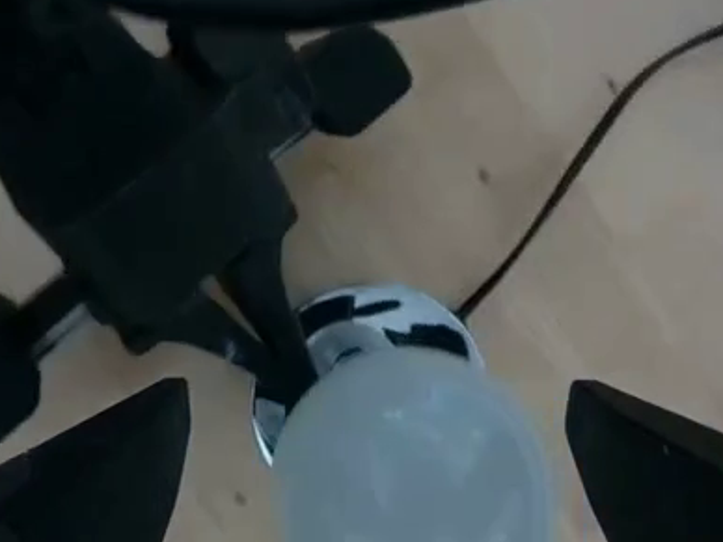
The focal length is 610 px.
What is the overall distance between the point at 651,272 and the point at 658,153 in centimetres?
5.3

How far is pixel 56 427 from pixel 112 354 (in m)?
0.040

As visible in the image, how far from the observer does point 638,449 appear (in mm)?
87

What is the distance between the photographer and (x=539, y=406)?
265 millimetres

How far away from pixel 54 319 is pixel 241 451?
0.112 metres

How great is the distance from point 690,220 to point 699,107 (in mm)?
51

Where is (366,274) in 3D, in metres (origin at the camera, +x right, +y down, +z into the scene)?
(0.001, 0.002, 0.264)

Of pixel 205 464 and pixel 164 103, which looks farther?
pixel 205 464

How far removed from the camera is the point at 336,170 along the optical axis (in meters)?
0.266

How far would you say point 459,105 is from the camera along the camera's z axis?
0.272 m

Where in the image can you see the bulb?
(407, 485)

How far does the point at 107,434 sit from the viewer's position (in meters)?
0.076

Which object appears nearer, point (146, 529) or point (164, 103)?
point (146, 529)

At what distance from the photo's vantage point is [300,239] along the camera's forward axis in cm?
26.3

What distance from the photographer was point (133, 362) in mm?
252

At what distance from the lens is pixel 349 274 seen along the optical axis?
0.263 m

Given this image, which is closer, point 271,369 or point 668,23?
point 271,369

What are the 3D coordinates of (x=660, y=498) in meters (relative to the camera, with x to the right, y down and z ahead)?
(0.040, 0.031, 0.082)
